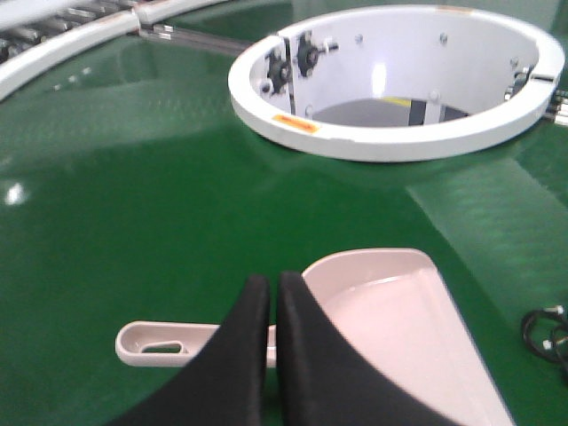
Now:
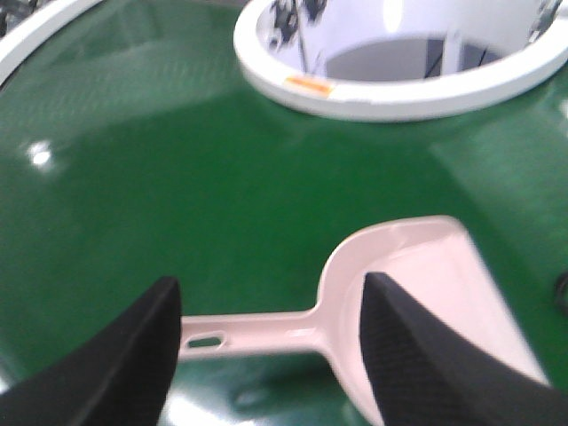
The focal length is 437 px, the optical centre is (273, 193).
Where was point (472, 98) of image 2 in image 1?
[448, 145]
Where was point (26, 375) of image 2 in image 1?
out of view
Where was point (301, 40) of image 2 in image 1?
[292, 91]
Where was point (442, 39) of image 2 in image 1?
[424, 101]
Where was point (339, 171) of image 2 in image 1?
[317, 204]
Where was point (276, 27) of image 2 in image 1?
[268, 77]
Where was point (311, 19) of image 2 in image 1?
[302, 75]
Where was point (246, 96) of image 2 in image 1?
[233, 132]
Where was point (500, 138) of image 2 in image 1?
[473, 184]
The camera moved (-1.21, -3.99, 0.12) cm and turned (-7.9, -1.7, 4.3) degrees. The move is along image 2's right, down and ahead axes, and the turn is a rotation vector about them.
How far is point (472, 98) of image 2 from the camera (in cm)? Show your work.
Match in image 1: (448, 145)
Lens distortion: small
Without the rotation = (448, 145) rotated by (7.9, 1.7, -4.3) degrees = (462, 68)
Parallax in y = 68 - 98 = -30 px
Pixels from centre = 68 - 193 = -125 px
Depth = (focal length * move down - pixels from centre * move ahead) / parallax = (437 * (-3.99) - (-125) * 0.12) / (-30) = (-1743.63 - (-15)) / (-30) = -1728.63 / (-30) = 57.6 cm
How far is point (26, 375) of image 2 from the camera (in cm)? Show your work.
Match in image 1: out of view, so can't triangulate
Depth ≈ 44.0 cm
